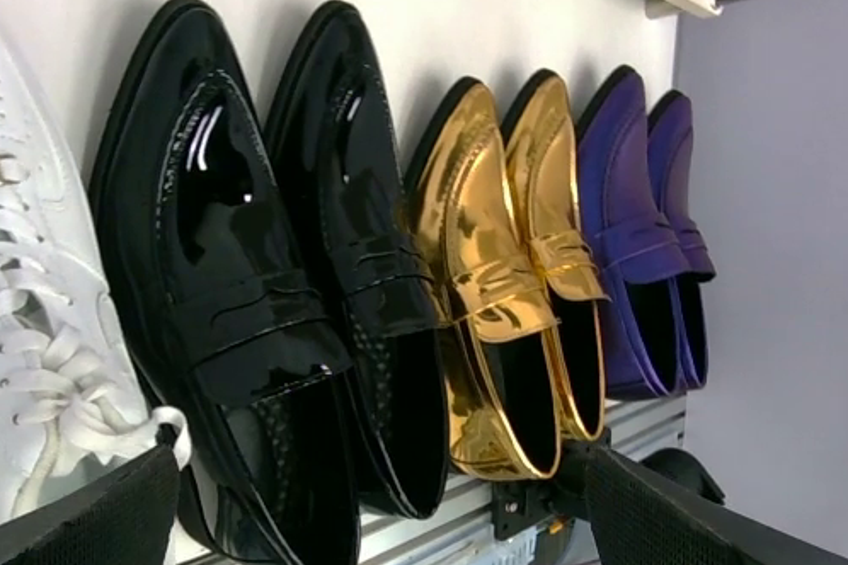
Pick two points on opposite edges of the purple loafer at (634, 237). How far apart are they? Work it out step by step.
Actual size ≈ 28.7 cm
Opposite edges: (610, 77), (658, 395)
Size in pixels = √((658 − 610)² + (395 − 77)²) = 322 px
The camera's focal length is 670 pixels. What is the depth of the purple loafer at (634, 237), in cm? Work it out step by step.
Distance from the camera = focal length × actual size ÷ size in pixels = 670 × 28.7 ÷ 322 = 59.7 cm
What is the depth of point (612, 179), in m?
0.582
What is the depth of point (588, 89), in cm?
61.7
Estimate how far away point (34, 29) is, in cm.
30.4
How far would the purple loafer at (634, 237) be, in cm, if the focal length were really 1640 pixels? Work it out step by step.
Distance from the camera = focal length × actual size ÷ size in pixels = 1640 × 28.7 ÷ 322 = 146.2 cm
